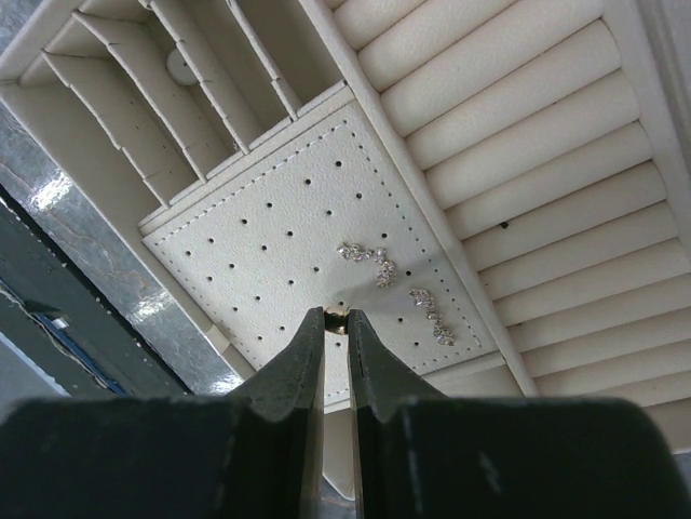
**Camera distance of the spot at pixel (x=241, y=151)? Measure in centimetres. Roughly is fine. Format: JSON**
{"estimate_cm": 14}

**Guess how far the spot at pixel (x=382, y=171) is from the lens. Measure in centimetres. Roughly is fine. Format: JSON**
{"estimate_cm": 13}

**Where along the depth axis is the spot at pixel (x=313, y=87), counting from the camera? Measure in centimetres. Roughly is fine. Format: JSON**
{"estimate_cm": 15}

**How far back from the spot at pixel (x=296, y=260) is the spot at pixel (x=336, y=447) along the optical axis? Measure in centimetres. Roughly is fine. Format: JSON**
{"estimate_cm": 6}

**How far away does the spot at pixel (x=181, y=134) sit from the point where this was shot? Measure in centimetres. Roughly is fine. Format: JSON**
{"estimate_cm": 14}

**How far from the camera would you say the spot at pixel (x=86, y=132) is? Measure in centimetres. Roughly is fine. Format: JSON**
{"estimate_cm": 15}

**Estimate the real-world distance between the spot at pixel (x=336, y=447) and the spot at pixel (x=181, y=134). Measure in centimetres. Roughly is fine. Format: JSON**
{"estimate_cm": 16}

